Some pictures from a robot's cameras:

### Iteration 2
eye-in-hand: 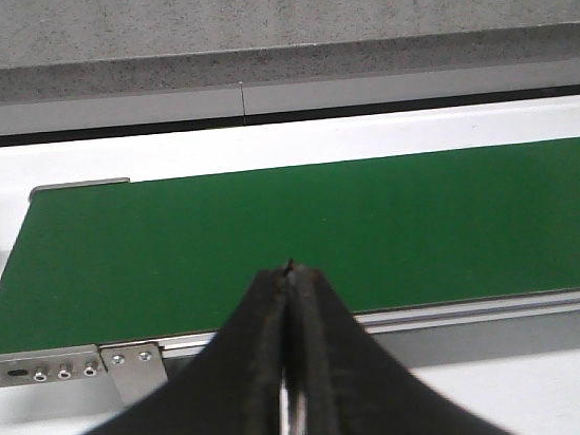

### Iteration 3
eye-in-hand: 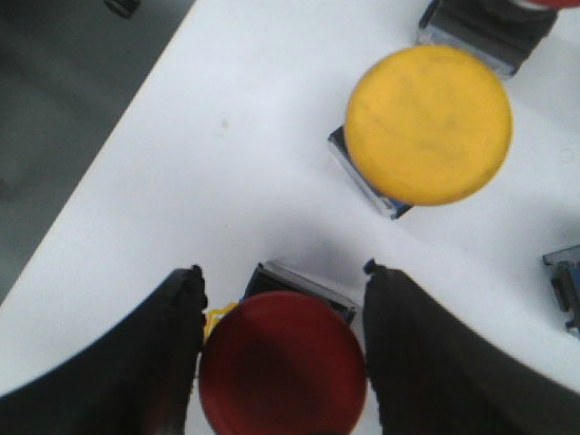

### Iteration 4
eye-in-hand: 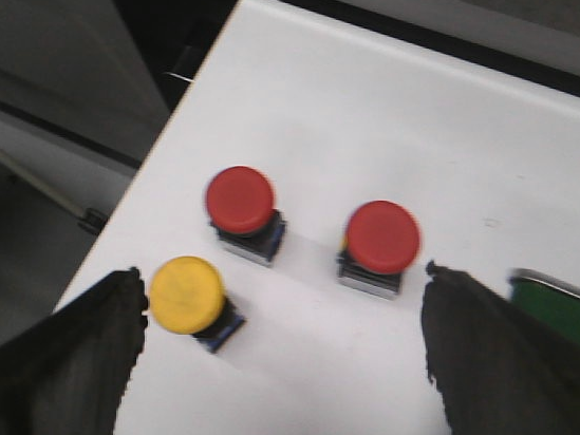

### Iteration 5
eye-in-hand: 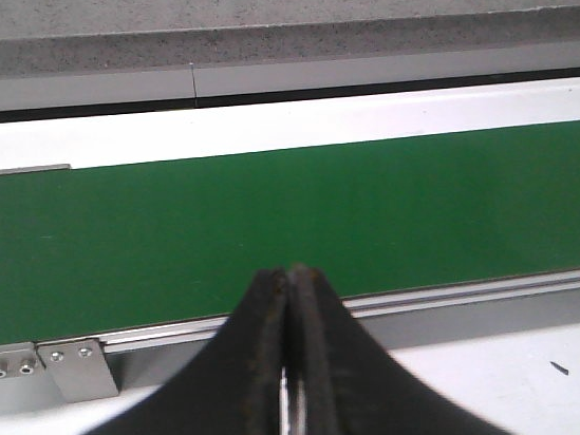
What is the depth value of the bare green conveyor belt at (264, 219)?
37.0 cm
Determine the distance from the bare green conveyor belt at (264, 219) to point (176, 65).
24.8 cm
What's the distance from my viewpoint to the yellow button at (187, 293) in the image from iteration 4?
25.7 cm
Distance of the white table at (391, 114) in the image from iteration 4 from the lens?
37.2 cm
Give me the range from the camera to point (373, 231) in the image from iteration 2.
37.0 cm
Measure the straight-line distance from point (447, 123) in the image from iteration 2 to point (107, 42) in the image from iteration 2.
38.0 cm
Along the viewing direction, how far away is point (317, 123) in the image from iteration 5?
56.1 cm
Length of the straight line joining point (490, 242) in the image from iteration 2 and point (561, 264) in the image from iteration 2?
4.4 cm
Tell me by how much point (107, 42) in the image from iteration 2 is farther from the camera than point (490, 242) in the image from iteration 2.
17.8 cm
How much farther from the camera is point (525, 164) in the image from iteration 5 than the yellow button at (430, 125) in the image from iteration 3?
29.5 cm
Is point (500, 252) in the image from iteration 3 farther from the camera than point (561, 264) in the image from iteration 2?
no
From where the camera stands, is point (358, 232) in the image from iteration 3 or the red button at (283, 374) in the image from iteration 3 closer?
the red button at (283, 374) in the image from iteration 3
